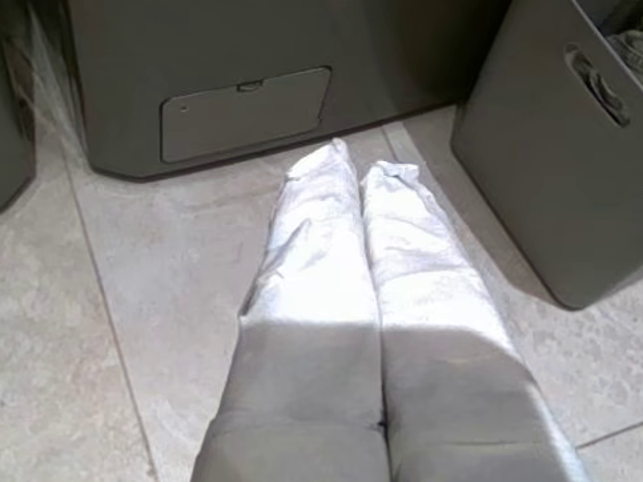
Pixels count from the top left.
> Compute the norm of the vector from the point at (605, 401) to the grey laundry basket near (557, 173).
Estimated: 233mm.
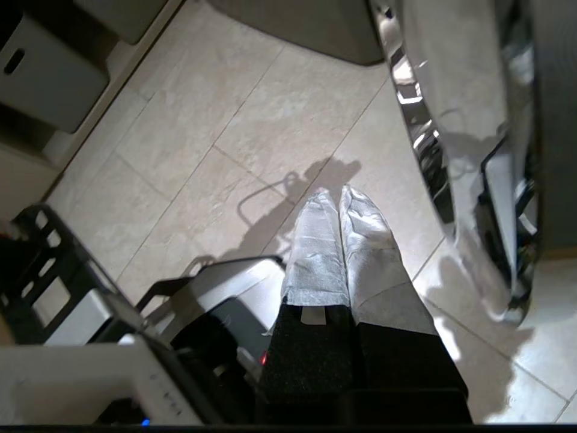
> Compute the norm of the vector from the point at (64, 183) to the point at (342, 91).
Estimated: 1002mm.
